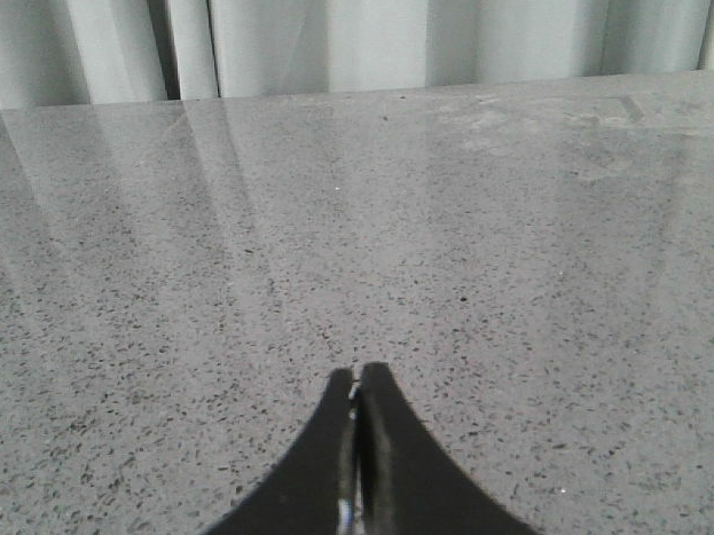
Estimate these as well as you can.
> For this image, is the surface at (x=217, y=339) less than 60 cm away from the camera?
yes
> Estimate how far from the lens the surface at (x=432, y=141) is.
around 46.4 cm
> In three-dimensional space, how far apart are the surface at (x=194, y=97) and the surface at (x=432, y=141)?
around 30.7 cm
